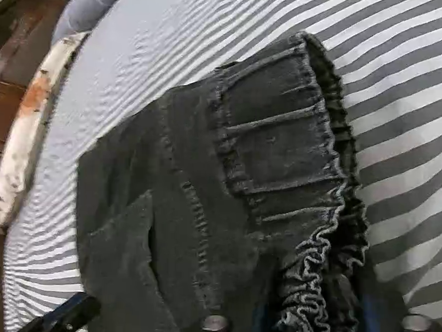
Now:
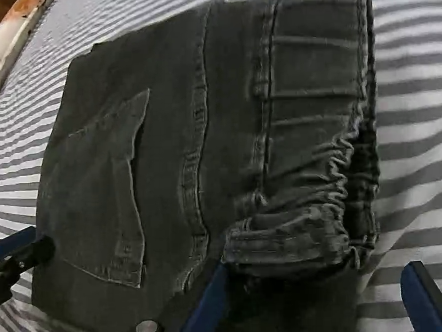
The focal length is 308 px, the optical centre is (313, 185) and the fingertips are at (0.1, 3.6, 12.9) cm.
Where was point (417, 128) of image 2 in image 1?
[413, 175]
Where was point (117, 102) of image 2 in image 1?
[124, 202]
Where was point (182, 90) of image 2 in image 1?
[175, 188]
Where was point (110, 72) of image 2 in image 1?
[106, 172]
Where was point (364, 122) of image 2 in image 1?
[346, 197]
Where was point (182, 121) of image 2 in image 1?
[184, 220]
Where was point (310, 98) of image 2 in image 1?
[290, 190]
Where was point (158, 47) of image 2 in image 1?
[137, 146]
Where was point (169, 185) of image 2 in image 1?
[188, 283]
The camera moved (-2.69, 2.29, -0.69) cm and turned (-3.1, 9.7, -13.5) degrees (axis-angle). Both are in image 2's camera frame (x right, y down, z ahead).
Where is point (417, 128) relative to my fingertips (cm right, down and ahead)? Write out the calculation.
Match in image 1: (413, 175)
Lens distortion: small
Without the rotation = (413, 175) rotated by (3.1, -9.7, 13.5) degrees = (360, 176)
Disparity in x = 360 - 417 = -57 px
Pixels from centre = 360 - 313 = 47 px
Depth = (focal length * move right - pixels from centre * move ahead) / disparity = (308 * (-2.69) - 47 * (-0.69)) / (-57) = (-828.52 - (-32.43)) / (-57) = -796.09 / (-57) = 14.0 cm
Right of the camera ≈ 5.0 cm
Down from the camera ≈ -2.7 cm
Offset = (right, down, depth) - fingertips = (5.0, -2.7, 14.0) - (0.1, 3.6, 12.9) = (4.9, -6.3, 1.1) cm
Between the fingers? no
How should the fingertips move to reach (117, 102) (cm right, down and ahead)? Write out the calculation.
Match in image 1: (124, 202)
Lens distortion: too large to triangulate
Depth ≈ 17.2 cm
Right of the camera ≈ -13.2 cm
Down from the camera ≈ -5.6 cm
Offset = (right, down, depth) - fingertips = (-13.2, -5.6, 17.2) - (0.1, 3.6, 12.9) = (-13.3, -9.2, 4.3) cm
Between the fingers? no
